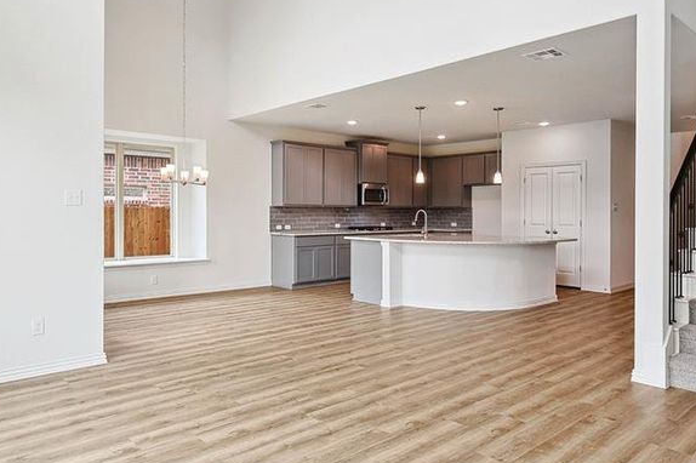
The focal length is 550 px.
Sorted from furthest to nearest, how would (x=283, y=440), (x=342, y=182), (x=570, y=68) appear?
1. (x=342, y=182)
2. (x=570, y=68)
3. (x=283, y=440)

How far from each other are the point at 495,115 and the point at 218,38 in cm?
429

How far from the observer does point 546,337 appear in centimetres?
557

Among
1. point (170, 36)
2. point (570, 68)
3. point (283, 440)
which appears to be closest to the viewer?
point (283, 440)

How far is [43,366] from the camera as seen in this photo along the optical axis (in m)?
3.99

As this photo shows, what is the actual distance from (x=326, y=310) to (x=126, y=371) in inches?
119

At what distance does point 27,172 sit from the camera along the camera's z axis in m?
3.83

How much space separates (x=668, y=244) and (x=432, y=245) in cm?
288

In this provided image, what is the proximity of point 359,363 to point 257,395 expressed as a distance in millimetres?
1078

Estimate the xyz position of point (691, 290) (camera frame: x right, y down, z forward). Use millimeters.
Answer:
(2674, 454, 4712)

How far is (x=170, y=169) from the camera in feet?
21.4

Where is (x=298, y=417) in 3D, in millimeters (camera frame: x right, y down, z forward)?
(-305, 1111, 3336)

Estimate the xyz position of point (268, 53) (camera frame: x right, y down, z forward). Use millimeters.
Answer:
(-1138, -2518, 7655)

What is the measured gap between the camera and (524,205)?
957cm

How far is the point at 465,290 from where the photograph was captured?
6.91 meters

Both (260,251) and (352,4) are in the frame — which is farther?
(260,251)

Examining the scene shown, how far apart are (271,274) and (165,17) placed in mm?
4249

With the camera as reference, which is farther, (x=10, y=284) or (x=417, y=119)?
(x=417, y=119)

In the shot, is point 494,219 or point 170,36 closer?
point 170,36

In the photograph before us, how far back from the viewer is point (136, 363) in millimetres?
4370

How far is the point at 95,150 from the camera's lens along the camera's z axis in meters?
4.21

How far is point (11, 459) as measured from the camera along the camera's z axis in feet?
8.69

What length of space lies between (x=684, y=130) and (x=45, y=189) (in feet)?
30.2
